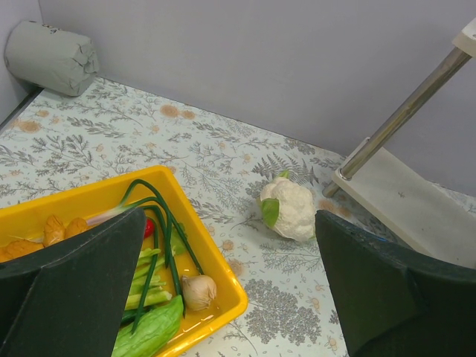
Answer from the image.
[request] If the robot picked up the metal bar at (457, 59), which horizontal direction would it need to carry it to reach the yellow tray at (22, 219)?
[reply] Left.
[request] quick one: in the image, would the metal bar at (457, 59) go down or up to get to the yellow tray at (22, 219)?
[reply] Down.
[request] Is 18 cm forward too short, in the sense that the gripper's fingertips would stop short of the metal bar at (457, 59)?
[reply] Yes.
